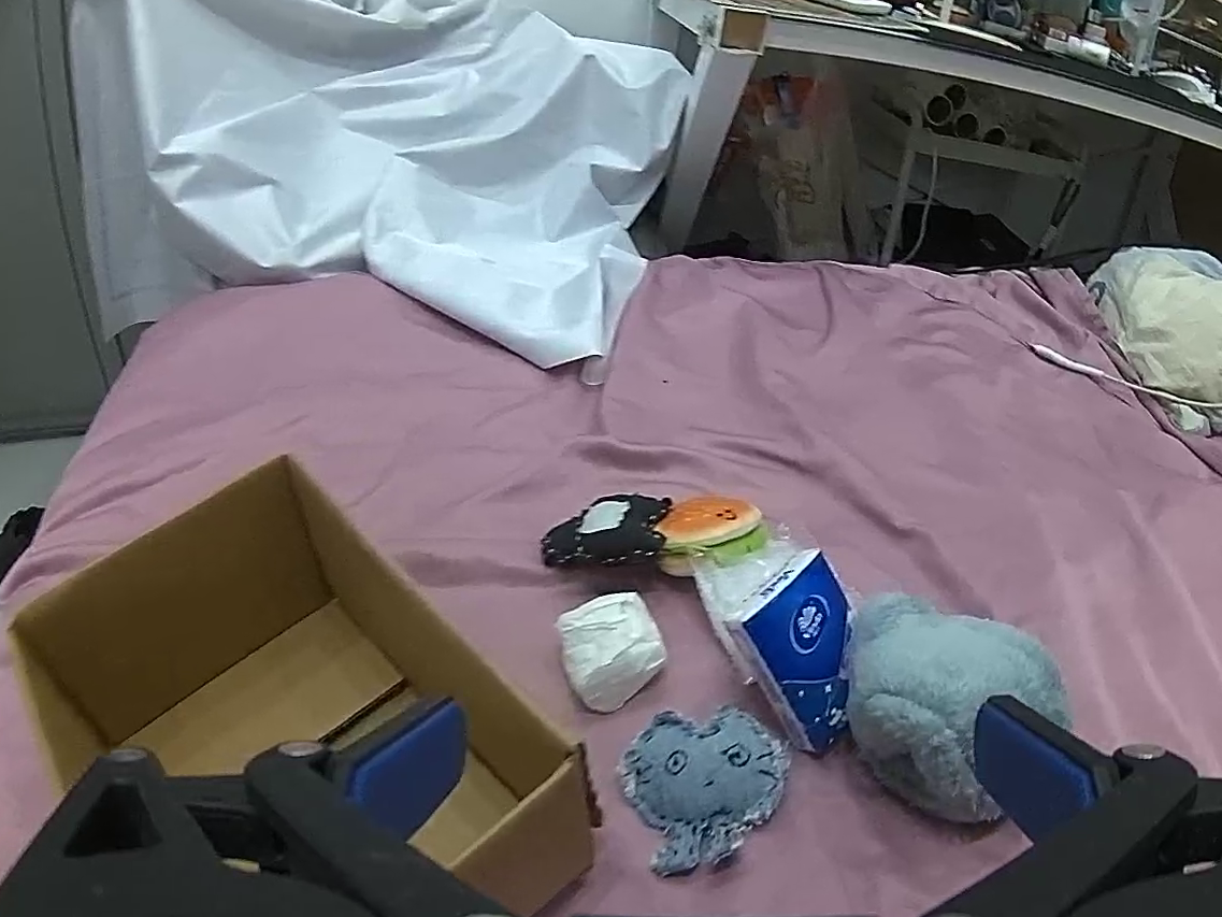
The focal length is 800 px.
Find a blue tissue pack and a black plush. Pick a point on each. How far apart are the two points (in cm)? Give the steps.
Blue tissue pack: at (792, 626), depth ≈ 31.7 cm
Black plush: at (624, 543), depth ≈ 37.6 cm
Gap in the image plane ≈ 8.0 cm
Depth gap = 37.6 - 31.7 = 5.9 cm
Total distance = √(gap in the image plane² + depth gap²) = √(8.0² + 5.9²) = 9.9 cm
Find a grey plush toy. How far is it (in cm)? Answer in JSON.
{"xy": [923, 669], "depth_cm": 27.9}
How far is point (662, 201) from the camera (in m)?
0.845
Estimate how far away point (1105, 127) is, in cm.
115.9
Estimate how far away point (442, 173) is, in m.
0.675
